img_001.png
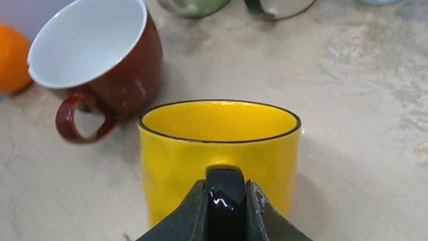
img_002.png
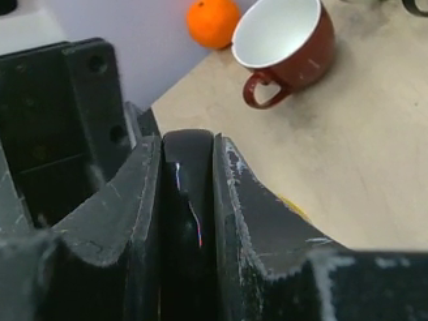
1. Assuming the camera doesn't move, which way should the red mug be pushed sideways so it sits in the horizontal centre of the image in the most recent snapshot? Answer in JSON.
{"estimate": "left"}
